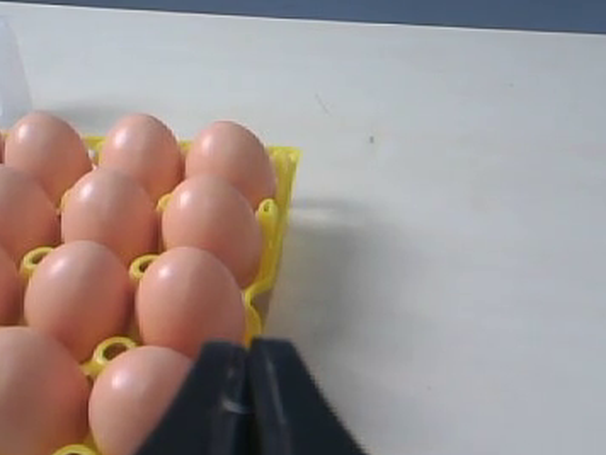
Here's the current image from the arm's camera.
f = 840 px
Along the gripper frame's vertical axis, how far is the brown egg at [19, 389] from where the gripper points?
Down: 83 millimeters.
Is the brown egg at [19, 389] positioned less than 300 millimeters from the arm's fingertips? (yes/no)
Yes.
